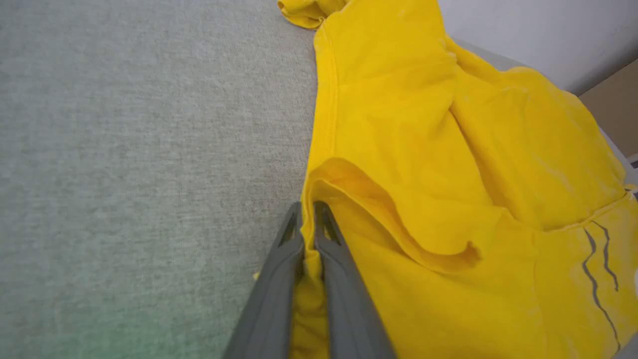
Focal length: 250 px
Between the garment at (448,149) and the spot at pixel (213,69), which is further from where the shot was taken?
The garment at (448,149).
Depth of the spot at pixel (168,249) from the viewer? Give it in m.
0.082 m.
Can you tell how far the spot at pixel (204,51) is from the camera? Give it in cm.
13.5 cm.
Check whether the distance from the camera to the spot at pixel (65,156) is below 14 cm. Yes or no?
Yes.
